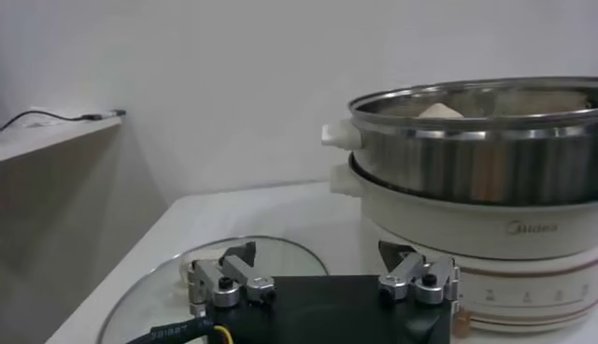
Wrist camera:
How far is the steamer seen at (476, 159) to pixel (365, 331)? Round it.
~7 inches

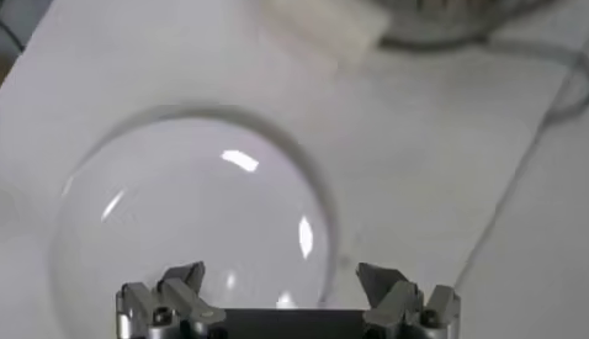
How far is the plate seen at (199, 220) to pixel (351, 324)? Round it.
~13 inches

